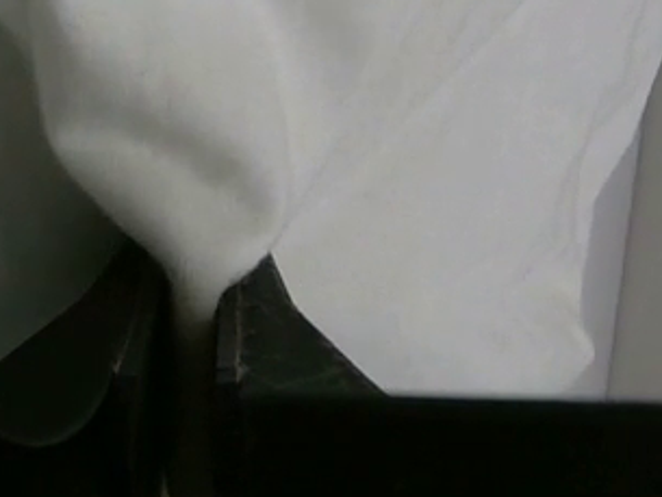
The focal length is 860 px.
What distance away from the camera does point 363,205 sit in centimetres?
19.7

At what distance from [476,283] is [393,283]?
0.049 m

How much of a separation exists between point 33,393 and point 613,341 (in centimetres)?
51.8

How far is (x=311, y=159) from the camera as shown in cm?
16.3

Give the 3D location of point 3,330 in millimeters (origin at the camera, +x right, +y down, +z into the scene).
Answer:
(-49, 12, 124)

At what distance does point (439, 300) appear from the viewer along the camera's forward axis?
0.246 meters

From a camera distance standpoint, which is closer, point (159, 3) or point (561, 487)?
point (561, 487)

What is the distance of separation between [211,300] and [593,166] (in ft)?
0.723

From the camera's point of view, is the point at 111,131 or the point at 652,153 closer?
the point at 111,131

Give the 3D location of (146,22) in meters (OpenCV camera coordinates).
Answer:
(-0.025, -0.031, 0.113)

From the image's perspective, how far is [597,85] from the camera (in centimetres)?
27.3

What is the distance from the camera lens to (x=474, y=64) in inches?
8.39

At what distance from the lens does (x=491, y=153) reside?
0.778ft

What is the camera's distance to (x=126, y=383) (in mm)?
86

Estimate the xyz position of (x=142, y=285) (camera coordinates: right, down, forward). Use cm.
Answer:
(-2.6, 0.5, 11.5)

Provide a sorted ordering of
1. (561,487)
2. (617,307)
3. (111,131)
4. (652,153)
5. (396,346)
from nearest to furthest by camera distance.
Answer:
(561,487) → (111,131) → (396,346) → (652,153) → (617,307)

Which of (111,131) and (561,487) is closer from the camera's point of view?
(561,487)

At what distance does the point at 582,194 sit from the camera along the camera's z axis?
0.306 metres

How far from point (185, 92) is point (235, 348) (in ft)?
0.137

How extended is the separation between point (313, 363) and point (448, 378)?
187 mm

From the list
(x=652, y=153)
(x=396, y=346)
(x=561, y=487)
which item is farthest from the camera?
(x=652, y=153)

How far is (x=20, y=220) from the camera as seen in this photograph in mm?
119
